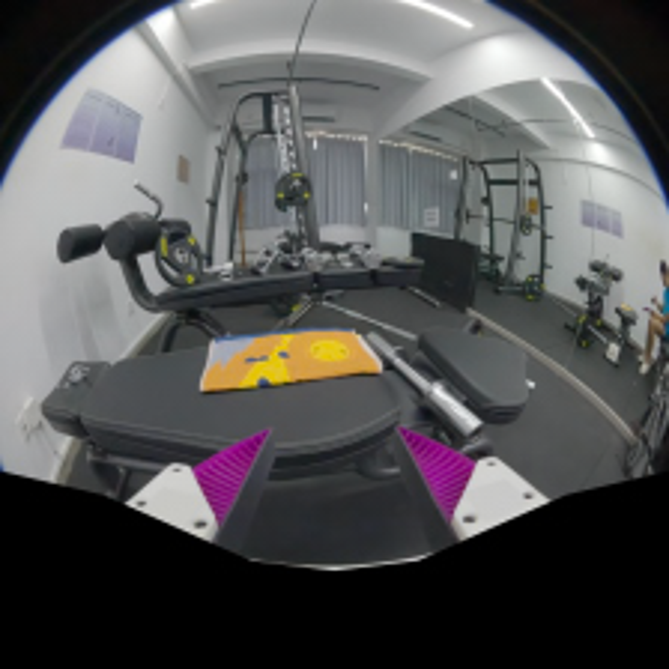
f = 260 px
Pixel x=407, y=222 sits 4.98 meters from the camera.
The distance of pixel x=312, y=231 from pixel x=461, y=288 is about 1.57 meters.
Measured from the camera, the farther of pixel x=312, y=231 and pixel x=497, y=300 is pixel x=497, y=300.
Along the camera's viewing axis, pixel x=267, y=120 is 2.34 meters out.
